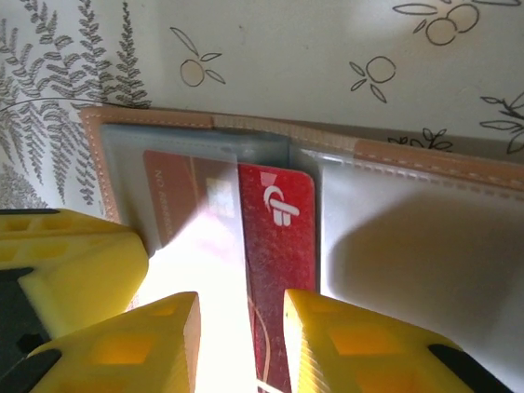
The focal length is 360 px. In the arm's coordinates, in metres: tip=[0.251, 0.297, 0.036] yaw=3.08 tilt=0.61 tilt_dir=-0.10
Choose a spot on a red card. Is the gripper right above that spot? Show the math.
Red card: pixel (277, 225)
Spot straight below the gripper: (264, 284)
Error right in the image ≈ 0.004 m
Error up in the image ≈ 0.020 m
Image right, in the arm's axes = (cos(yaw), sin(yaw)) = (cos(3.08), sin(3.08)) = (-0.998, 0.062)
Image up, in the arm's axes = (-sin(yaw), cos(yaw)) = (-0.062, -0.998)
Move = error right × image right + error up × image up = 0.004 × (-0.998, 0.062) + 0.020 × (-0.062, -0.998) = (-0.005, -0.020) m
Goal = tip + move = (0.251, 0.297) + (-0.005, -0.020) = (0.246, 0.277) m
Distance to move = √((-0.005)² + (-0.020)²) = 0.021 m
Lined up (within 0.02 m)? 0.021 ≥ 0.02, so no
